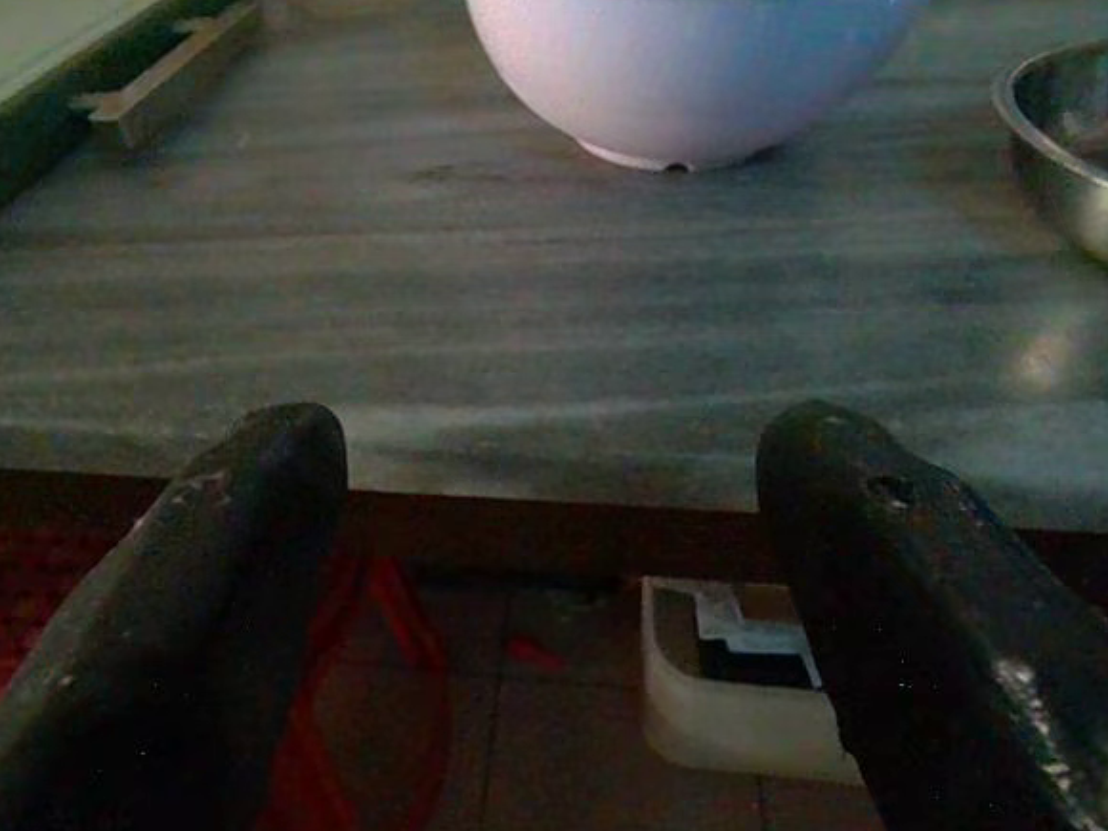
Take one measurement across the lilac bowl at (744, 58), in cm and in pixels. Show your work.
True size ≈ 11.2 cm
Endpoints: (490, 58), (887, 58)
Size in the image = 887 - 490 = 397 px
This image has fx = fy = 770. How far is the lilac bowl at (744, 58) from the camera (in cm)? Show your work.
Depth = focal length · true size / size in the image = 770 · 11.2 / 397 = 21.7 cm
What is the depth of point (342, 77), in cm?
30.5
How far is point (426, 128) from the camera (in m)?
0.268
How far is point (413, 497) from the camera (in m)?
0.161
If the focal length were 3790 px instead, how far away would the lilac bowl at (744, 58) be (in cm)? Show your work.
Depth = focal length · true size / size in the image = 3790 · 11.2 / 397 = 106.9 cm
